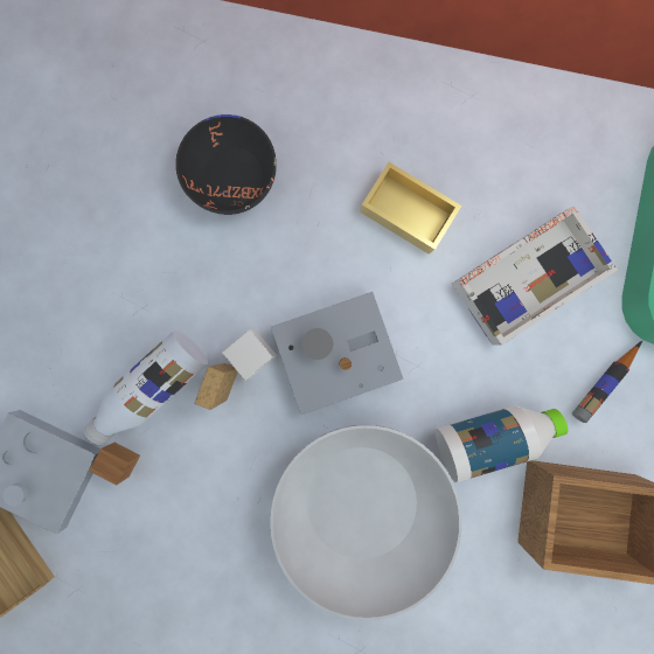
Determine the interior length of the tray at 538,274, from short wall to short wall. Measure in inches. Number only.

5.8

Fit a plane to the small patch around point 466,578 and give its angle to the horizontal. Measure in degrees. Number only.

0

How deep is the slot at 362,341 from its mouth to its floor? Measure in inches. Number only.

0.3

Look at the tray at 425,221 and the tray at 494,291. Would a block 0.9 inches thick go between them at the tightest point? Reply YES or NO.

YES

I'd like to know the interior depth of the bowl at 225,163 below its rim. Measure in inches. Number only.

1.4

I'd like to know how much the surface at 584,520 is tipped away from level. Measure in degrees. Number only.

0

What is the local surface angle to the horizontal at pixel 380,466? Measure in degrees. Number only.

0

